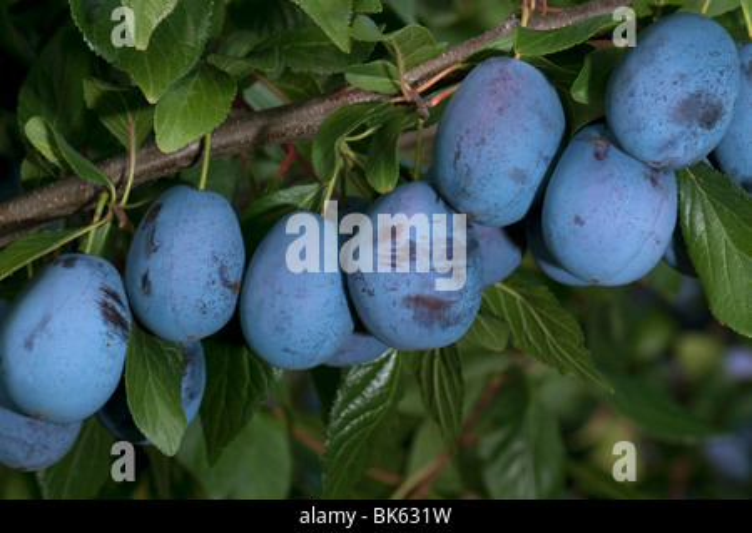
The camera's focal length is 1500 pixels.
Find the distance between the blue plum seen at (497,141) and the camera. roughly 391 mm
Find the distance between the serrated leaf seen at (358,421) and the camera. roughly 501 mm
Find the distance between the point at (644,14) and the camera. roughly 400 mm
Find the distance between the point at (333,24) and the camera. roughly 393 mm
